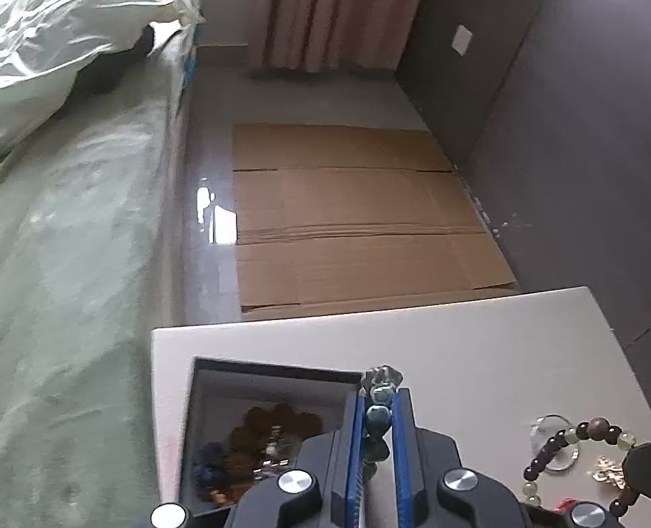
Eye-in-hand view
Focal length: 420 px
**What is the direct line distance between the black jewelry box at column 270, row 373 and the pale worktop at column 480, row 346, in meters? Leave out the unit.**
0.194

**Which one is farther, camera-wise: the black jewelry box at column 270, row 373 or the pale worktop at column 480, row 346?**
pale worktop

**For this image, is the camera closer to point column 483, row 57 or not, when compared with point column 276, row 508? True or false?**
false

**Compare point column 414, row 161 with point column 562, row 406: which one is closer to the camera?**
point column 562, row 406

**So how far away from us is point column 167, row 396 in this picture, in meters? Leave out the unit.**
0.273

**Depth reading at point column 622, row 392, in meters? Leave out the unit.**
0.320

